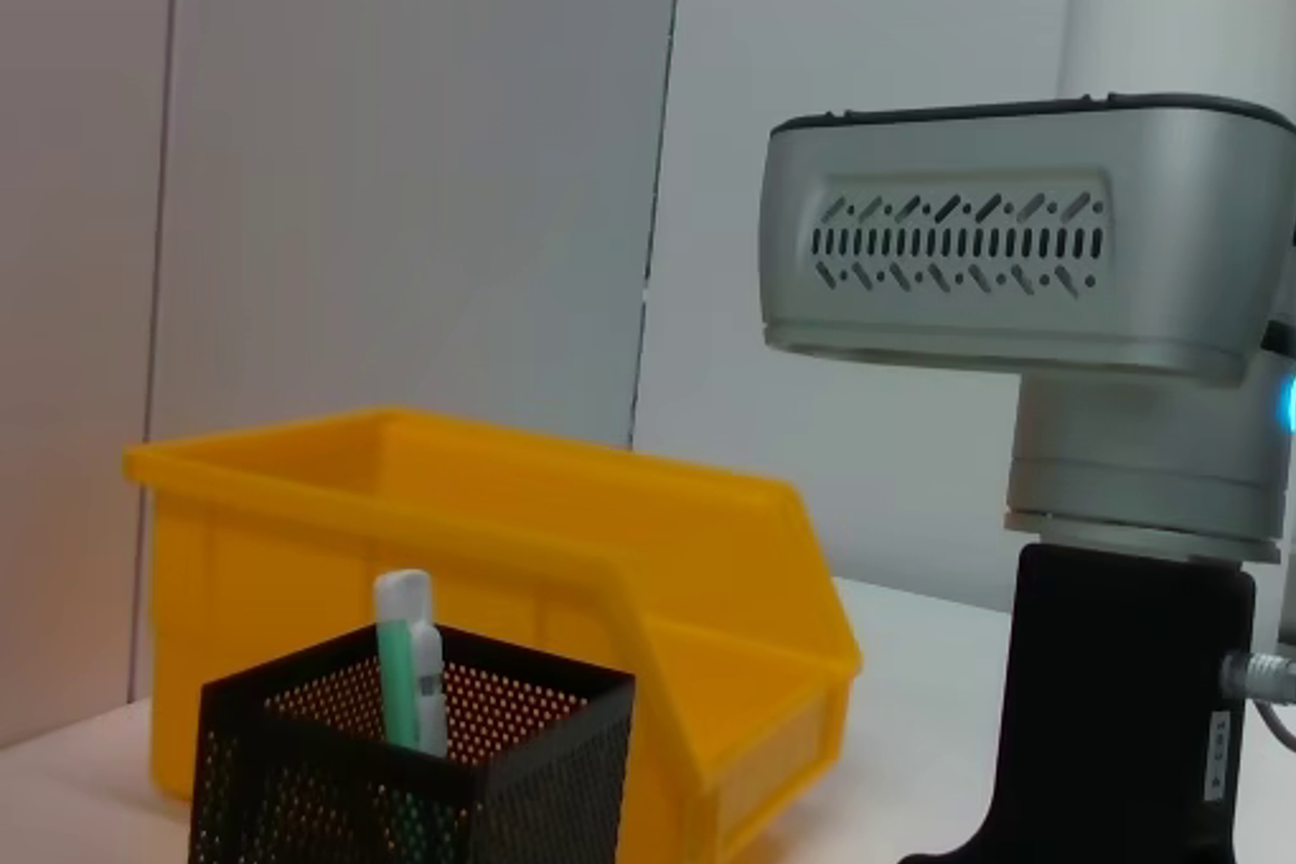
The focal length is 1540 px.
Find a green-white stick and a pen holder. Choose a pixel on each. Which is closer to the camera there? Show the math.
Green-white stick: at (407, 667), depth ≈ 36.9 cm
Pen holder: at (407, 814), depth ≈ 31.5 cm
Compare the depths: 31.5 < 36.9
Closer: pen holder
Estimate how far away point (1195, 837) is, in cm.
29.2
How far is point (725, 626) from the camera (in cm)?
56.4
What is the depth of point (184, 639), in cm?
50.7
